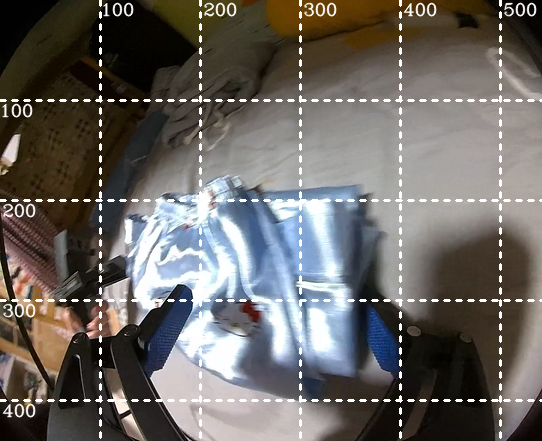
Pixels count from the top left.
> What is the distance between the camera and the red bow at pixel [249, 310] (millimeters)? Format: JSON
{"value_mm": 108}
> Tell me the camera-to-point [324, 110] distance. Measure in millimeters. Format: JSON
{"value_mm": 178}
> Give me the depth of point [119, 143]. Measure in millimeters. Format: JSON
{"value_mm": 896}
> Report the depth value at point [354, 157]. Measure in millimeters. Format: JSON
{"value_mm": 137}
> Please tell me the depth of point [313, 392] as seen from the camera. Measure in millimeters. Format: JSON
{"value_mm": 84}
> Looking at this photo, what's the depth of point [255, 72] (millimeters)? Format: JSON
{"value_mm": 292}
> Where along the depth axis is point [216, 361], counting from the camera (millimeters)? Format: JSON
{"value_mm": 103}
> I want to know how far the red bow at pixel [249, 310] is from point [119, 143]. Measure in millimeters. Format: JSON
{"value_mm": 1287}
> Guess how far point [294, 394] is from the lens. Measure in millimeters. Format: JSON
{"value_mm": 84}
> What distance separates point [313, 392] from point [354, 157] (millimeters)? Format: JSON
{"value_mm": 153}
